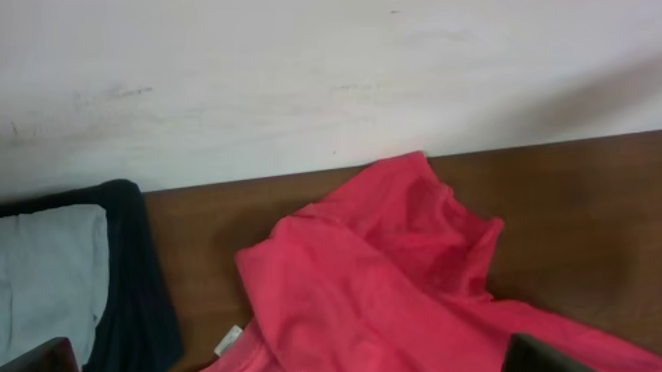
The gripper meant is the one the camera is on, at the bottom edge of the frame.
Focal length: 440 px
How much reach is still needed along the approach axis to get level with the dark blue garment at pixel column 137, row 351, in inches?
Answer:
about 9.6 in
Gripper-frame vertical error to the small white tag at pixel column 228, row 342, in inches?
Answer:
down by 9.9 in
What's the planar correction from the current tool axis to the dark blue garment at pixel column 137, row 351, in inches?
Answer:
left by 5.9 in, then down by 9.5 in
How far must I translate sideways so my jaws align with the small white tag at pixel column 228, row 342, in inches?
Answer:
left by 2.6 in
